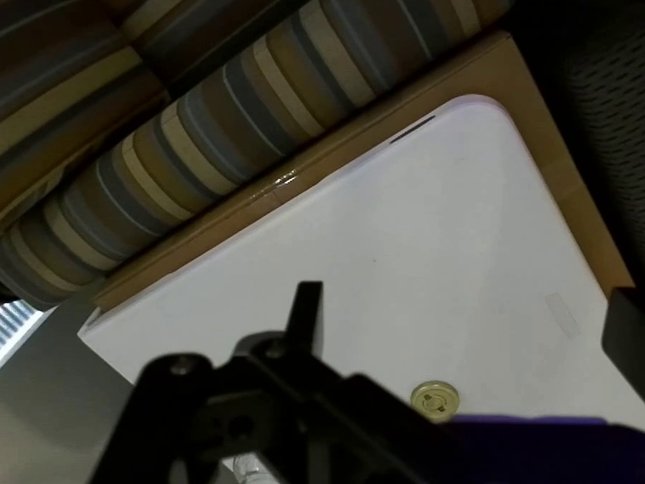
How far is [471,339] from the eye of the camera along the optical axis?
666 millimetres

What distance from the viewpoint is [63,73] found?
697 millimetres

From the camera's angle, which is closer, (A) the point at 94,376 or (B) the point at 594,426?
(B) the point at 594,426

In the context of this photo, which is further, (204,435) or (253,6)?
(253,6)

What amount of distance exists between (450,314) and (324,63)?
339 mm

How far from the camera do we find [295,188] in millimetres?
629

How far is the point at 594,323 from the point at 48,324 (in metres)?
1.05

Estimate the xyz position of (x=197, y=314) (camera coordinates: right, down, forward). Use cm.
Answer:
(-15.9, 9.3, 69.0)

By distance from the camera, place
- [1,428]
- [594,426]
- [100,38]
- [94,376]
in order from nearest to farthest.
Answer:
[594,426], [100,38], [1,428], [94,376]

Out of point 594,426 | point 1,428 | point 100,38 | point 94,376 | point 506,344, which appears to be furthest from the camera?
point 94,376

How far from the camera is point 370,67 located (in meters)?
0.59

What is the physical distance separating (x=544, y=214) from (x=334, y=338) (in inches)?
12.06

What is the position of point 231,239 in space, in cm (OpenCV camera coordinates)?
(-10.7, -0.2, 64.3)

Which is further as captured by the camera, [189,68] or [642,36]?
[189,68]

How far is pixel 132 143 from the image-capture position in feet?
2.24

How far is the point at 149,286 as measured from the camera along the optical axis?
2.291 feet

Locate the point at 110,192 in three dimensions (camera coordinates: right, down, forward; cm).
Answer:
(-25.7, -6.0, 67.0)

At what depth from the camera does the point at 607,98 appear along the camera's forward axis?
56.7 centimetres

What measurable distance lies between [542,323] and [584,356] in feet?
0.27

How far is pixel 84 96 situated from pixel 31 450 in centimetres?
70.0

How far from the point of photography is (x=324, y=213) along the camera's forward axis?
0.61 metres

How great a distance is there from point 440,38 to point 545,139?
0.536 feet

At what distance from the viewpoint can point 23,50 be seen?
668mm
